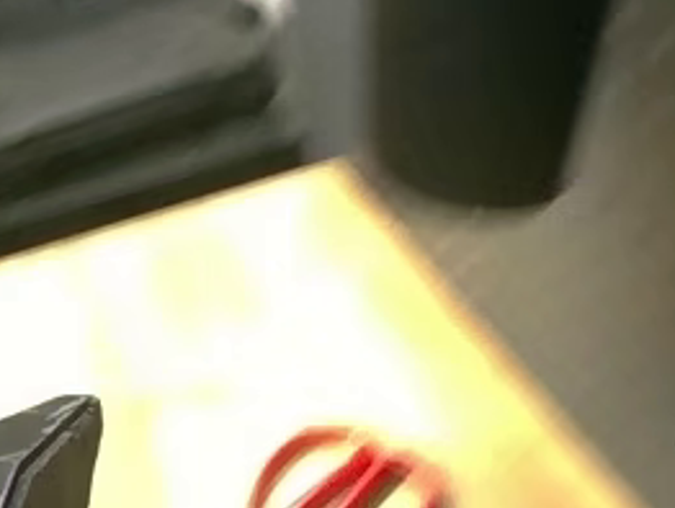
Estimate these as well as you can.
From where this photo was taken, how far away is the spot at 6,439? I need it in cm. 10.8
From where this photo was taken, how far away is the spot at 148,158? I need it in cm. 100.9
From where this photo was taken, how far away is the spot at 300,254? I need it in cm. 64.9
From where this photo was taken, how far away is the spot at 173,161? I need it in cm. 100.6
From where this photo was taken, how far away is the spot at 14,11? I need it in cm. 141.4
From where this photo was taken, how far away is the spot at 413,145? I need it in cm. 28.1
